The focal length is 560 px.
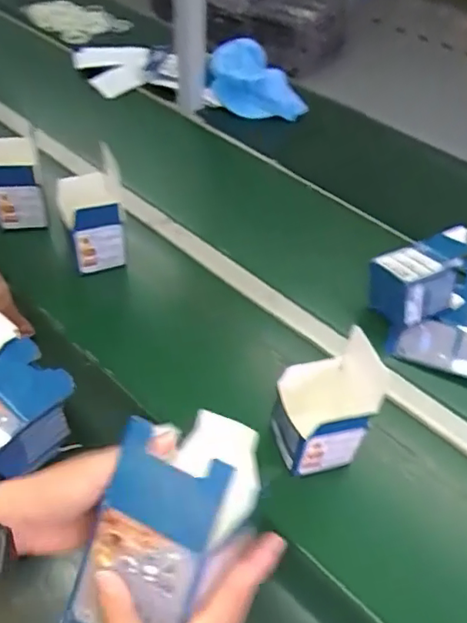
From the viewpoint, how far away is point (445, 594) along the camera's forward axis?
83.9cm

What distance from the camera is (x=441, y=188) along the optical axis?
1203 mm

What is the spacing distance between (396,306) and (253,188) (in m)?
0.492

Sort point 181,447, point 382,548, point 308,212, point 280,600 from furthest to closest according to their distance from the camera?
point 308,212
point 382,548
point 280,600
point 181,447

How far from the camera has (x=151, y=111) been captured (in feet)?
3.846

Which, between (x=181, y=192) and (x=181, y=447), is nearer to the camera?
(x=181, y=447)

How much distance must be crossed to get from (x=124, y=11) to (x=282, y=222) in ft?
2.227

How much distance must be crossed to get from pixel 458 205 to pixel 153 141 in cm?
67.0

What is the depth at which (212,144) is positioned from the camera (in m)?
1.173

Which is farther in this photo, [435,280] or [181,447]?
[435,280]

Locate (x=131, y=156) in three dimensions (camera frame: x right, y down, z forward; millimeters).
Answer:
(-222, -336, 1222)

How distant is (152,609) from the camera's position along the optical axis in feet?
1.150

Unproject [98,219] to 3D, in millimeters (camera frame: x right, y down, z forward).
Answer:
(-196, -134, 813)

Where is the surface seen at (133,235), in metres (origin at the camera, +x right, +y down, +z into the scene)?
(-0.166, -0.126, 0.923)

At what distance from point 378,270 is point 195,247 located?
1.003 ft

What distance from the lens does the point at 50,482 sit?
1.186ft

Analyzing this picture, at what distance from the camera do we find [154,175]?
4.065 ft

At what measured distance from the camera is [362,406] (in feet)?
2.034

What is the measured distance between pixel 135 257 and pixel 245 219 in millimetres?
397

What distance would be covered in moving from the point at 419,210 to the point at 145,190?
24.08 inches

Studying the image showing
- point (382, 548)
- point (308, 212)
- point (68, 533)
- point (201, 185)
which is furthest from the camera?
point (201, 185)

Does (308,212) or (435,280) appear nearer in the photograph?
(435,280)

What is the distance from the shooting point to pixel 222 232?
128.2cm
